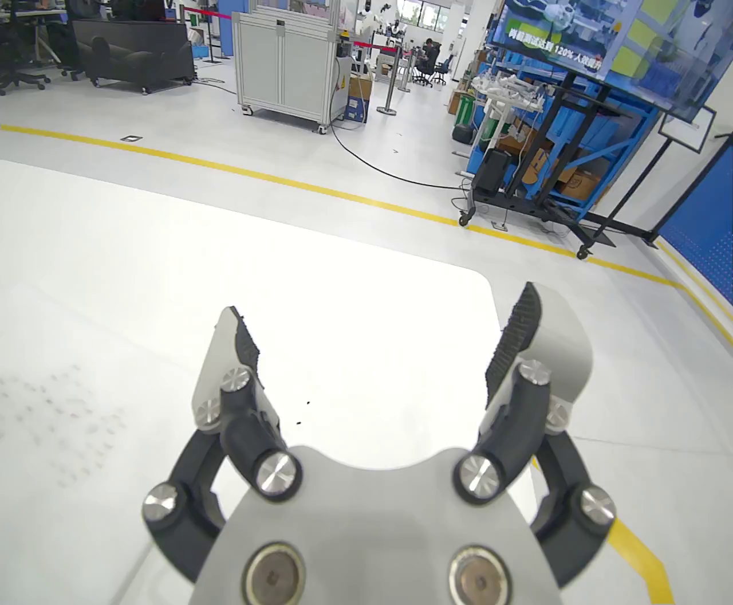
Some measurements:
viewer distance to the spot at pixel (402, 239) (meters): 1.78
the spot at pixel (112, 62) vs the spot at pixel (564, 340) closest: spot at pixel (564, 340)
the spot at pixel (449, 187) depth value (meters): 2.55
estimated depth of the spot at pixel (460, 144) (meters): 3.67
